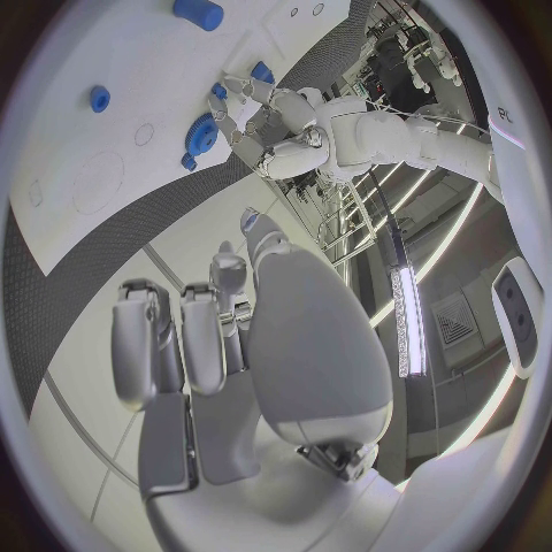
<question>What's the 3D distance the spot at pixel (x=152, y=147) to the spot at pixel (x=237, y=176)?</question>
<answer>They're about 0.444m apart.</answer>
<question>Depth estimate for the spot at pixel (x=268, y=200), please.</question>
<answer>I'd say 1.286m.</answer>
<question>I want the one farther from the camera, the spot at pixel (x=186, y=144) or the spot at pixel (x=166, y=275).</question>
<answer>The spot at pixel (x=166, y=275), by depth.</answer>
